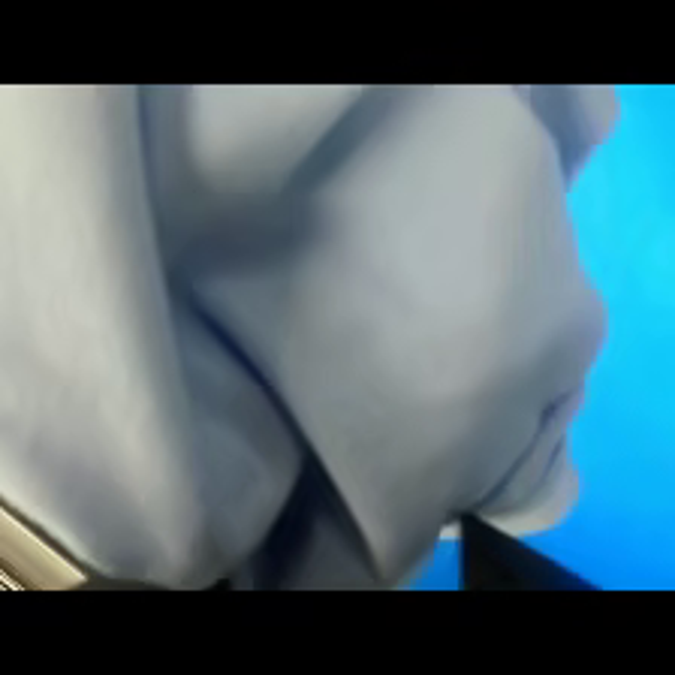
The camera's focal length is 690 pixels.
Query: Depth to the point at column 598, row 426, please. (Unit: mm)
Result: ~180 millimeters
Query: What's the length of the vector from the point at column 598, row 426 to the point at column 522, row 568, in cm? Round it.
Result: ~7 centimeters
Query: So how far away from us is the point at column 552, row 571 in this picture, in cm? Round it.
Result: ~12 centimeters
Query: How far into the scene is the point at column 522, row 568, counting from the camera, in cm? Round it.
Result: ~13 centimeters
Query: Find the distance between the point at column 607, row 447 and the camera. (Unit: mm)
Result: ~181 millimeters
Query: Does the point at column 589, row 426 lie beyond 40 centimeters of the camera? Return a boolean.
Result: False
